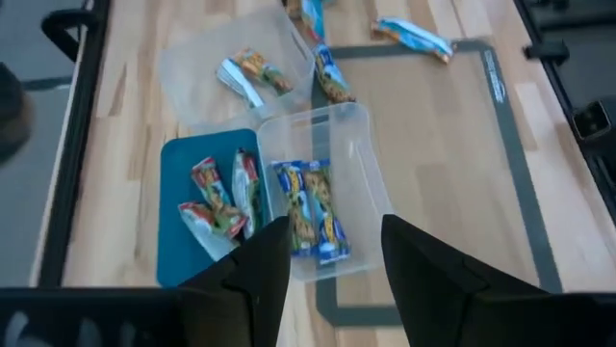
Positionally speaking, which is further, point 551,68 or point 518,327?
point 551,68

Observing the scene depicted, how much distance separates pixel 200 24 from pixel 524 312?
63.3 centimetres

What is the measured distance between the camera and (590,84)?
0.48 metres

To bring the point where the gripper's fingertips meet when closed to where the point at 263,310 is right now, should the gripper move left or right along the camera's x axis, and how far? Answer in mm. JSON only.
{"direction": "left", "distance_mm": 20}

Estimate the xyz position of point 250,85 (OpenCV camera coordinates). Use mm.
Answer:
(-92, -140, 479)

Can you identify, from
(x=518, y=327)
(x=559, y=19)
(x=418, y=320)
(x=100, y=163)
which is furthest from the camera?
(x=559, y=19)

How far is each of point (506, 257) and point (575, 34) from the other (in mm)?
405

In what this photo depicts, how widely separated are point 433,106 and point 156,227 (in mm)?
446

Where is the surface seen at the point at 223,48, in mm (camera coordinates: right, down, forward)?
(-150, -221, 536)

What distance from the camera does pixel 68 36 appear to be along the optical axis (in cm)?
54.9

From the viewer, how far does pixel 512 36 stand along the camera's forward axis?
0.51m

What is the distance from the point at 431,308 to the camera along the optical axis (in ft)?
0.24

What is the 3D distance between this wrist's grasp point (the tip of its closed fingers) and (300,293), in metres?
0.32

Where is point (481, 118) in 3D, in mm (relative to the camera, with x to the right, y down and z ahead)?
(258, -88, 466)

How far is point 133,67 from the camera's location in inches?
21.04

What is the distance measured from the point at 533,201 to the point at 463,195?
94 mm

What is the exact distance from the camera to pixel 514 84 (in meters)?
0.48

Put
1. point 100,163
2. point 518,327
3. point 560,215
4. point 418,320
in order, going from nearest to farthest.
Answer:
point 518,327
point 418,320
point 560,215
point 100,163

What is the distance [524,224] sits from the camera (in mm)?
414

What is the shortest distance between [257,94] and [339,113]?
0.14 m

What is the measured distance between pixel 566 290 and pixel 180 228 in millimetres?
493

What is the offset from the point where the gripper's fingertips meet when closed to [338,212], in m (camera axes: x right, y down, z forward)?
(0.028, 0.030, 0.322)

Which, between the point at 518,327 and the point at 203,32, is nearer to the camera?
the point at 518,327

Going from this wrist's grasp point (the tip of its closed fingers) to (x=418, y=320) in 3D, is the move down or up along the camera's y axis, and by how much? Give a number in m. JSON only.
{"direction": "down", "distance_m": 0.018}

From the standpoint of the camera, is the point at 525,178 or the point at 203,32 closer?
the point at 525,178

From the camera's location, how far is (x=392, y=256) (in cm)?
9.4

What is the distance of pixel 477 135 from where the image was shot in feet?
1.50
